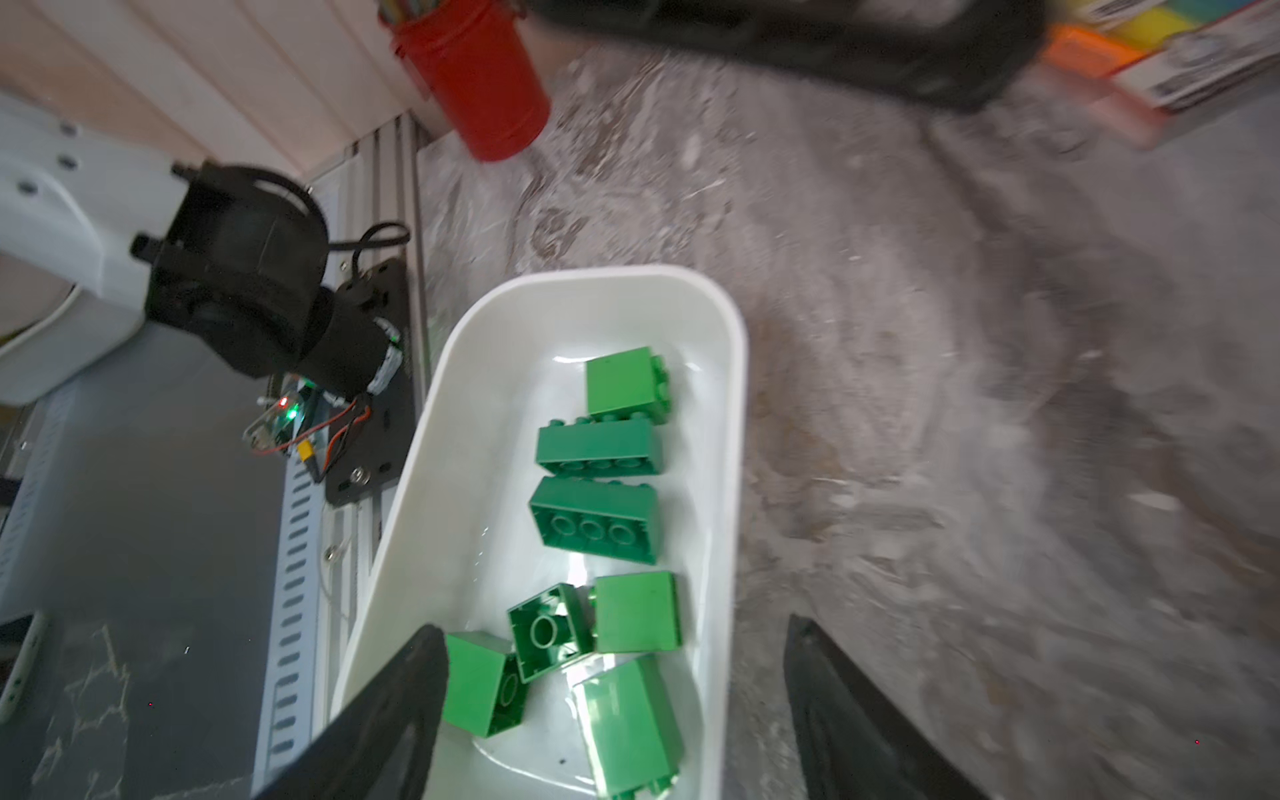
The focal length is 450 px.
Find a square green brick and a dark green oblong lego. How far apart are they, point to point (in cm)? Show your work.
Square green brick: pixel (637, 607), depth ≈ 20.9 cm
Dark green oblong lego: pixel (597, 518), depth ≈ 22.0 cm
Offset across the image ≈ 4.1 cm
Depth offset = 22.0 − 20.9 = 1.1 cm
Straight-line distance = √(offset across the image² + depth offset²) = √(4.1² + 1.1²) = 4.2 cm
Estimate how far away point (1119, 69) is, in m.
0.233
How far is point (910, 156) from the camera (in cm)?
27.4
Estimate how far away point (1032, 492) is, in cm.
19.2
